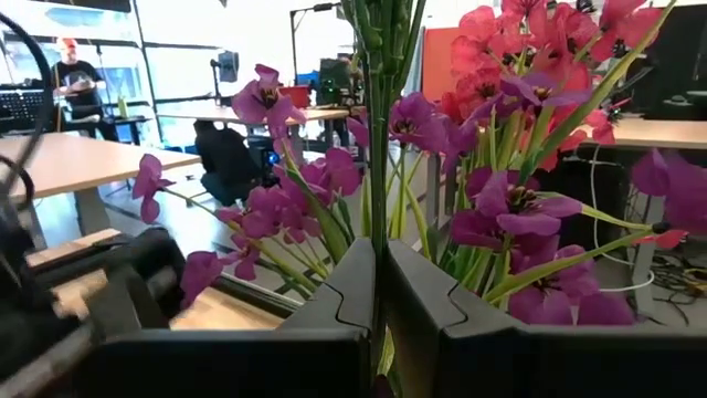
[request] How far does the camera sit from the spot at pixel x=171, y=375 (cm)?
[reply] 3.4 cm
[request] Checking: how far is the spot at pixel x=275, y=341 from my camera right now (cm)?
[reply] 3.4 cm
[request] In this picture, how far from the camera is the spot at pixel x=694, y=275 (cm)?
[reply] 203.2 cm
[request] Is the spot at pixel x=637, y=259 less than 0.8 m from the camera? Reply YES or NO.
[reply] NO
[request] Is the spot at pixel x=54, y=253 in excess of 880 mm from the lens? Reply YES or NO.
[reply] NO
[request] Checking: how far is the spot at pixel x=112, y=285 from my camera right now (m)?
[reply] 0.198 m
